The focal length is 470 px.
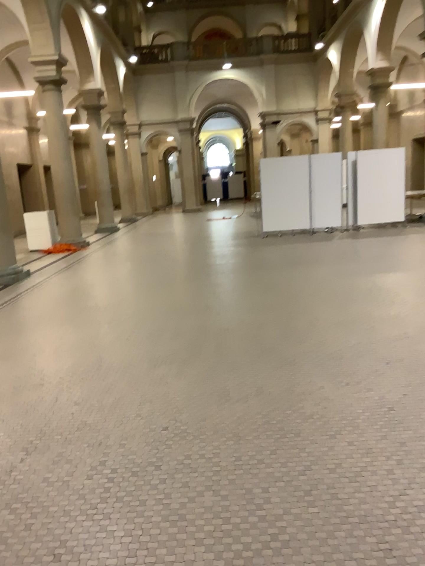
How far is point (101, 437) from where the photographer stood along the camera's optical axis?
112 inches

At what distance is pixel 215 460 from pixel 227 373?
3.71 ft

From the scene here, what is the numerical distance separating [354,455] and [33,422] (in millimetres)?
2023

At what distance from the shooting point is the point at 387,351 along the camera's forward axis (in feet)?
12.6

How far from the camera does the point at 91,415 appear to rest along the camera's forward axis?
123 inches

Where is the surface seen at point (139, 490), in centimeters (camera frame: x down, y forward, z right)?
(106, 232, -36)

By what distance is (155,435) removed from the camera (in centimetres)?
282

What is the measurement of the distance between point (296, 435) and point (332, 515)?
2.18 ft

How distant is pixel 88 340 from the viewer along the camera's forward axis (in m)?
4.64

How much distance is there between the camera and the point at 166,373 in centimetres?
371

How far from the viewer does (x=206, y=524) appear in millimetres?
2084

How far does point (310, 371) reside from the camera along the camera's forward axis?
357cm

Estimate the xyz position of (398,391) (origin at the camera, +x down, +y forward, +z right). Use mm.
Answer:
(767, 3152, 1249)

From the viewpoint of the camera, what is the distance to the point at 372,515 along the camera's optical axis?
2.06 m

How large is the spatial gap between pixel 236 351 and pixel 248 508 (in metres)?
1.97

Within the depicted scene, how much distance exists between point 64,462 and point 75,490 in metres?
0.29

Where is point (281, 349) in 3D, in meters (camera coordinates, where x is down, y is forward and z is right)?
(0.63, 4.06, 0.60)
